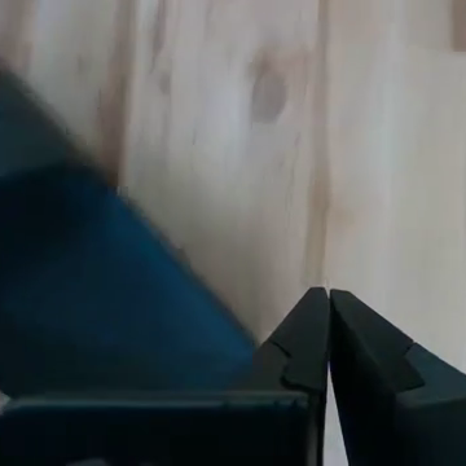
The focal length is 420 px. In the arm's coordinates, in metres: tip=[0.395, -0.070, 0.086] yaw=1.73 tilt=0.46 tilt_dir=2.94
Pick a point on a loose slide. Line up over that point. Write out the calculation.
Loose slide: pixel (9, 271)
Where the gripper would land: (280, 291)
Gap right in the image ≈ -0.122 m
Gap up in the image ≈ 0.010 m
Image right, in the arm's axes = (cos(yaw), sin(yaw)) = (cos(1.73), sin(1.73)) = (-0.159, 0.987)
Image up, in the arm's axes = (-sin(yaw), cos(yaw)) = (-0.987, -0.159)
Move = gap right * image right + gap up * image up = -0.122 * (-0.159, 0.987) + 0.010 * (-0.987, -0.159) = (0.010, -0.122) m
New position = tip + move = (0.395, -0.070) + (0.010, -0.122) = (0.405, -0.192) m
Distance to move = sqrt(0.010^2 + (-0.122)^2) = 0.122 m
Lined up before the move (within 0.02 m)? 0.122 >= 0.02, so no
